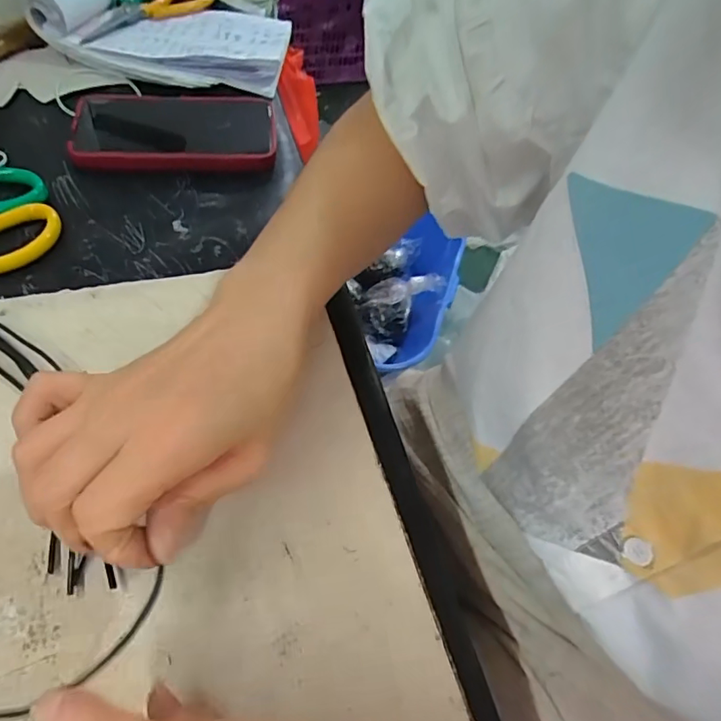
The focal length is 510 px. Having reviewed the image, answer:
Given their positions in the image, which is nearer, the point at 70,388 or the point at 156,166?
the point at 70,388

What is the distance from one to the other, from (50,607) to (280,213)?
22.3 cm

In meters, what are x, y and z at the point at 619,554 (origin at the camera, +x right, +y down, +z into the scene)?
(0.119, 0.093, 0.255)

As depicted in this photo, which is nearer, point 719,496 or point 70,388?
point 70,388

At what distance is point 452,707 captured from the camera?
0.21 m

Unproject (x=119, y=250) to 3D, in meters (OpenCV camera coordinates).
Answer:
(-0.179, -0.080, 0.361)

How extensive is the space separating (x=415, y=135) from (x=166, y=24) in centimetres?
40.2

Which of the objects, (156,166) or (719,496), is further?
(156,166)

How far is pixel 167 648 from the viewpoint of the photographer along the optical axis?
0.20m

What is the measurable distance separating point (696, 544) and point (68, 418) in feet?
0.84

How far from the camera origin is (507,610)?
35.1 cm

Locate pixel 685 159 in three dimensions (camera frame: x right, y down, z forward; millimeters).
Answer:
(112, -69, 211)

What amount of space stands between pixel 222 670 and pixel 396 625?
0.08 metres

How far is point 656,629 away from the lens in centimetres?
24.6

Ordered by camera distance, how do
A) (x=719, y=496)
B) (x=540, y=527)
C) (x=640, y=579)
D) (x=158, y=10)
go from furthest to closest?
1. (x=158, y=10)
2. (x=540, y=527)
3. (x=640, y=579)
4. (x=719, y=496)

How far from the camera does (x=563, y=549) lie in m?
0.27

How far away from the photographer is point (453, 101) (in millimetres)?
274

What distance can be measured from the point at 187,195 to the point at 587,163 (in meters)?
0.29

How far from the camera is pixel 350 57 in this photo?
85.54 inches

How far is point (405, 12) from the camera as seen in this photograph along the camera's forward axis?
0.30 meters

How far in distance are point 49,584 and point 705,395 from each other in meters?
0.29

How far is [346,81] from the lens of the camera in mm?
2212

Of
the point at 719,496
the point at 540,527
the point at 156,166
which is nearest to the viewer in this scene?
the point at 719,496
